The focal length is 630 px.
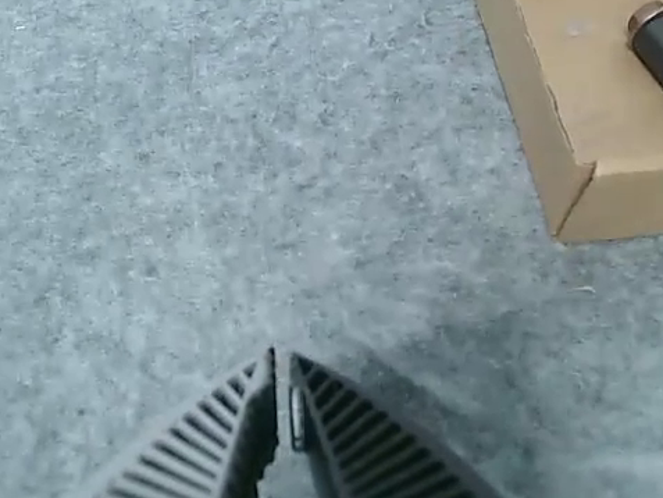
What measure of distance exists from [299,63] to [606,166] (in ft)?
0.457

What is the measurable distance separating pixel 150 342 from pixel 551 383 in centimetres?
12.5

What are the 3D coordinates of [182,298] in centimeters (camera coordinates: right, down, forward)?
(-4.9, 1.6, 20.9)

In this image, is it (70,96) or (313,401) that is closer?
(313,401)

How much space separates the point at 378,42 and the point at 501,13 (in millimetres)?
53

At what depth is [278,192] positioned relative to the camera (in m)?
0.230

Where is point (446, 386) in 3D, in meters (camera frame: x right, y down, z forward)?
(0.035, 0.041, 0.187)

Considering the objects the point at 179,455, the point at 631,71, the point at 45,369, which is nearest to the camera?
the point at 179,455

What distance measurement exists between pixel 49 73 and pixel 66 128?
0.115 feet

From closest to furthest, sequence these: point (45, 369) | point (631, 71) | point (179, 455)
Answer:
point (179, 455) → point (45, 369) → point (631, 71)

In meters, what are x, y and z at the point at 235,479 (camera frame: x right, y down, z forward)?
(-0.014, 0.034, 0.092)

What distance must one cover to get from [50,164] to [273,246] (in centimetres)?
9.7

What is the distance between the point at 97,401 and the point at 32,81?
15.1 cm

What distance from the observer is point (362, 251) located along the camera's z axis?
21.4 centimetres

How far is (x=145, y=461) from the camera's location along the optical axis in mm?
91

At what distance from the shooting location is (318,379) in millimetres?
118

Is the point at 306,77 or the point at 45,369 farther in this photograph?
the point at 306,77

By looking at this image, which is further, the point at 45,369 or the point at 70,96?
the point at 70,96

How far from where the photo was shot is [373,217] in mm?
221

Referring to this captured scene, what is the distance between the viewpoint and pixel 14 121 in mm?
258

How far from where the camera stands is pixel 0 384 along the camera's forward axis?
0.197 metres

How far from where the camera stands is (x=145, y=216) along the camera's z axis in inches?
9.00

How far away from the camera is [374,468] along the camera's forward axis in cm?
9.1
